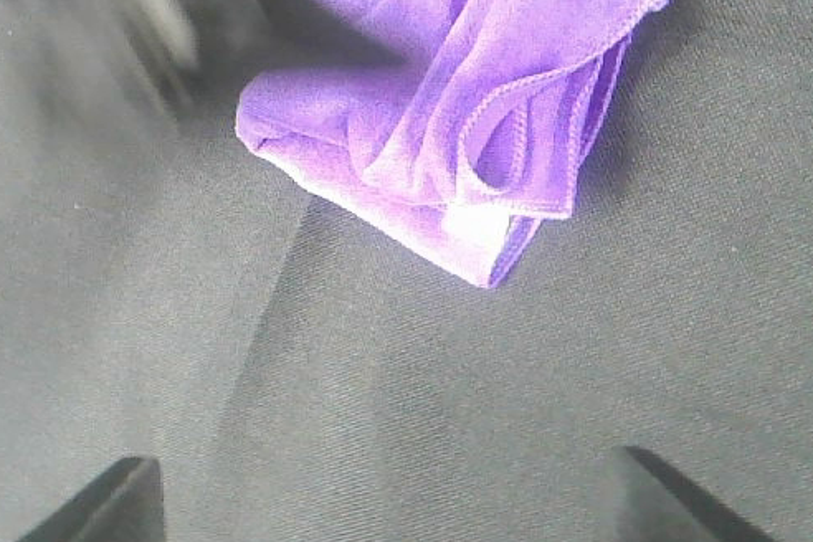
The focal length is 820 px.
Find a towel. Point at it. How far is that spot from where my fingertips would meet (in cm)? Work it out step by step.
Where the fingertips would meet: pixel (377, 513), depth: about 12.0 cm
Towel: pixel (458, 96), depth: about 30.3 cm
Forward = object depth - fingertip depth = 30.3 - 12.0 = 18.3 cm
Right of the fingertips: about 3.0 cm
Down from the fingertips: about -10.5 cm
Distance = sqrt(forward^2 + right^2 + down^2) = sqrt(18.3^2 + 3.0^2 + (-10.5)^2) = 21.3 cm
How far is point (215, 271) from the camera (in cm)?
38.5
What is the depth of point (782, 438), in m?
0.304
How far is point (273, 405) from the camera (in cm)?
37.7
